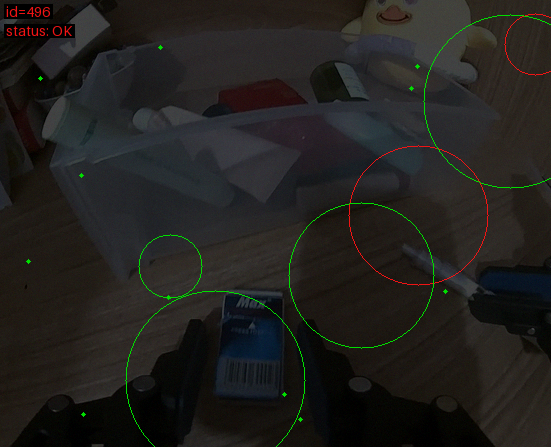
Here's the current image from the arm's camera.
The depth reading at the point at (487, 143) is 281 millimetres.
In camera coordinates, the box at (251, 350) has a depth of 112 millimetres.
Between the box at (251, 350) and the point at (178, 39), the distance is 223 millimetres.
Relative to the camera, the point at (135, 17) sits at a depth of 240 millimetres.
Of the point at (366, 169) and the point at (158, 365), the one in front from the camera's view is the point at (158, 365).
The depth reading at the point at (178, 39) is 191 millimetres.
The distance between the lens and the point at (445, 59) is 241 millimetres.
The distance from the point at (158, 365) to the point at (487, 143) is 388 millimetres.
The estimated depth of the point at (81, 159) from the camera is 82 millimetres.
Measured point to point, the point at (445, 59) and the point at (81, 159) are 334 millimetres apart.
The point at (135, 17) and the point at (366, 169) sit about 296 millimetres from each other.
